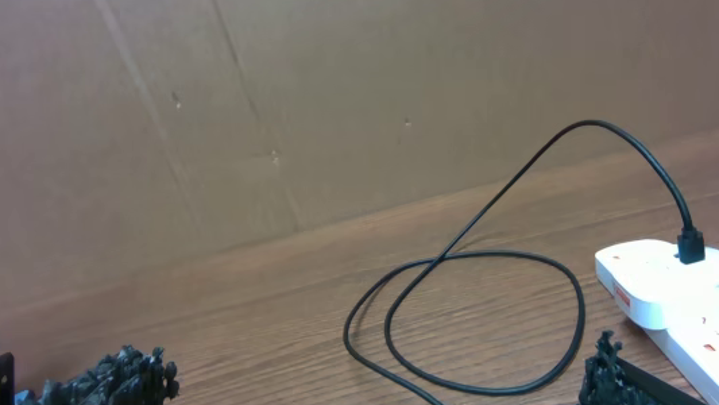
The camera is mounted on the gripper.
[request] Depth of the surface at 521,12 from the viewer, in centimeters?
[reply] Its depth is about 54 centimeters.
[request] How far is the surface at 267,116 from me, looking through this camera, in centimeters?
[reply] Close to 60 centimeters.
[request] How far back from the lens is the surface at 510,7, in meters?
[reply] That's 0.53 meters.
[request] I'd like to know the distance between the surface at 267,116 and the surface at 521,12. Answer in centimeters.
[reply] Somewhere around 35 centimeters.
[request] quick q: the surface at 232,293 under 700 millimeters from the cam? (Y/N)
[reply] Y
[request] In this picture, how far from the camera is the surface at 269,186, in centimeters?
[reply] About 64 centimeters.
